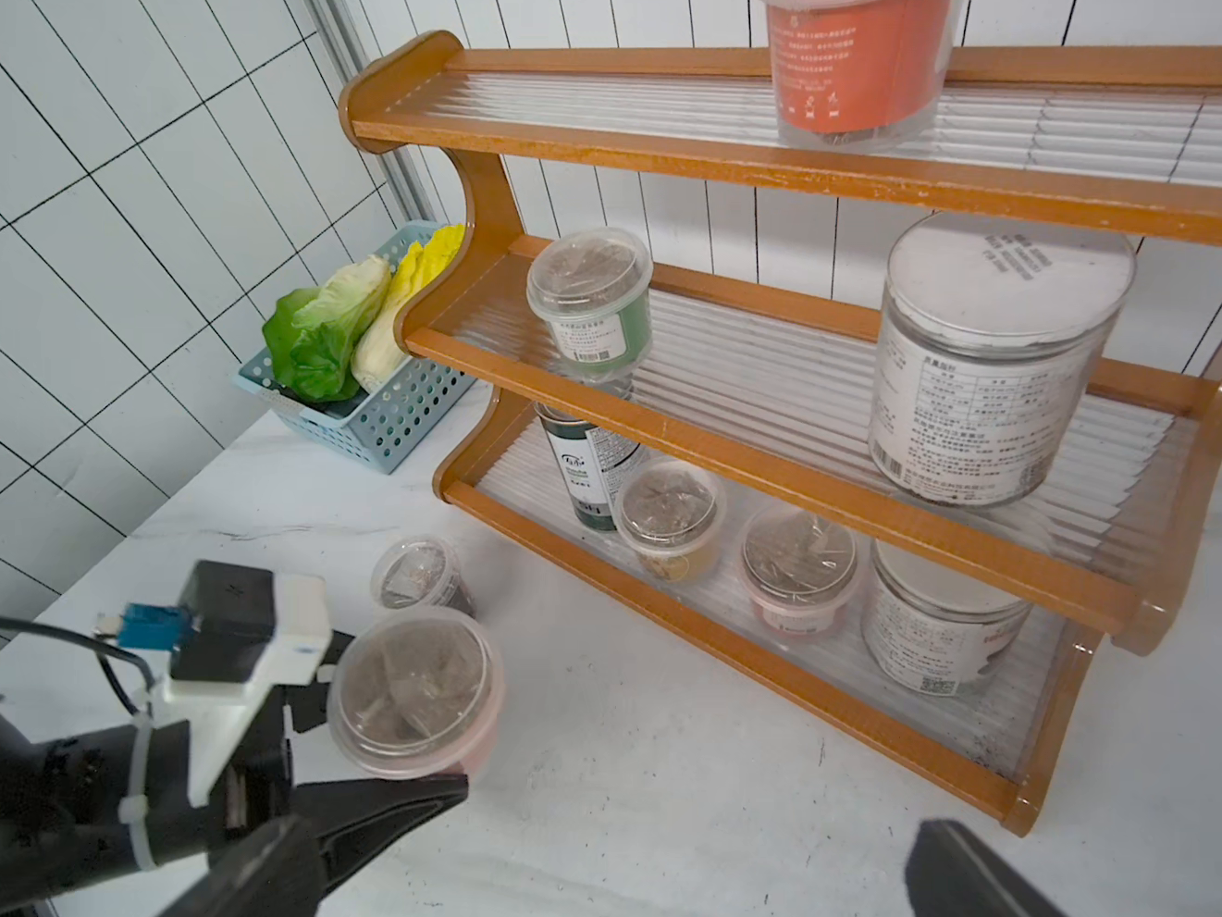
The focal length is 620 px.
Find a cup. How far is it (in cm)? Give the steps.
Position in the image: (415, 688)
Endpoints: (329, 691), (504, 691)
Size in the image = 504 - 329 = 175 px
True size ≈ 7.9 cm
Distance from the camera = focal length * true size / size in the image = 620 * 7.9 / 175 = 28.0 cm
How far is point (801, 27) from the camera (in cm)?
22.3
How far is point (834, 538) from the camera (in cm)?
39.0
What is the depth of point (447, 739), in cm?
28.4
